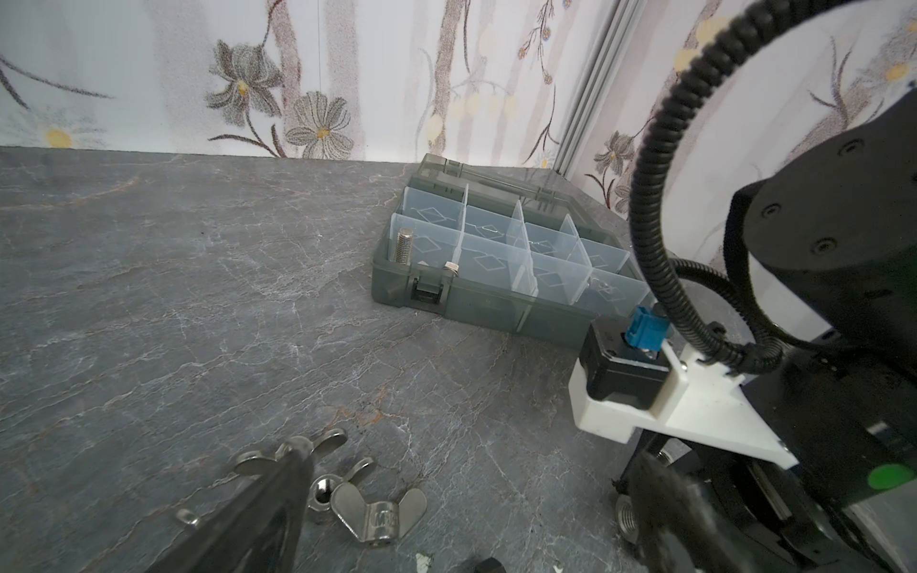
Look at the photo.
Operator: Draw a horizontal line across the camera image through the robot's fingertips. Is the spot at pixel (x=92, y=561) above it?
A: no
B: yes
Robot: A
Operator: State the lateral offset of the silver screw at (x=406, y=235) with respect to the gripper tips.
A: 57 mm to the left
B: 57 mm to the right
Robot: A
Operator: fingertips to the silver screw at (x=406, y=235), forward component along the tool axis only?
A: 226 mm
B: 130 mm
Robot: A
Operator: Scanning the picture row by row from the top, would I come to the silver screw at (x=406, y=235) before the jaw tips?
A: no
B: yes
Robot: B
